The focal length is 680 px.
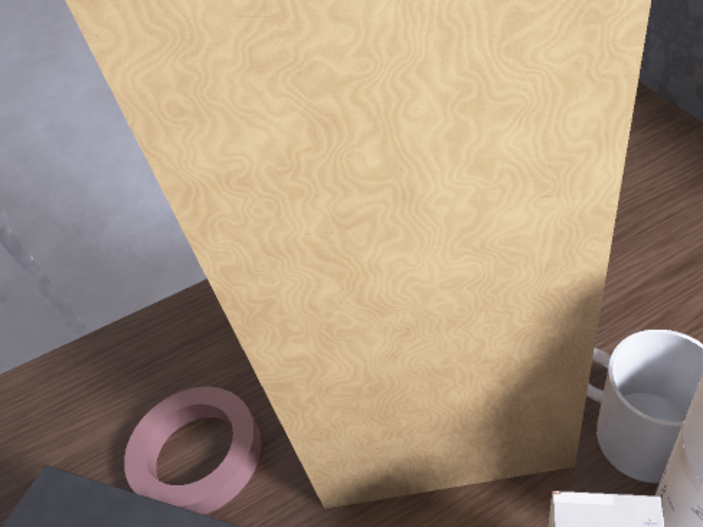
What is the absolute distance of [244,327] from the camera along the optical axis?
1.250ft

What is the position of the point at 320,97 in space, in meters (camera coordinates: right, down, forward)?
(-0.012, -0.067, 0.275)

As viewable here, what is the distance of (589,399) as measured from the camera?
1.914ft

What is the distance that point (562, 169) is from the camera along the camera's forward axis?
1.015 feet

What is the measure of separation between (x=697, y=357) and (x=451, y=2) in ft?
1.26

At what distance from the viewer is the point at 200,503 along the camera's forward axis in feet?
1.86

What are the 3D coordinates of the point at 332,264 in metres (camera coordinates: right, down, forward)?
(-0.010, 0.000, 0.348)

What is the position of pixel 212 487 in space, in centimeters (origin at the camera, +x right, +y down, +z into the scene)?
(-11.3, 18.4, 57.0)

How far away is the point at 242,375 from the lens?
67.0 centimetres

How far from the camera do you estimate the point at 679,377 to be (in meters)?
0.54

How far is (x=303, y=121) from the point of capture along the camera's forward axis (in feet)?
0.93

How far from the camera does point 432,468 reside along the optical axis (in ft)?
1.73

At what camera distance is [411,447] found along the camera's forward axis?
49.8cm
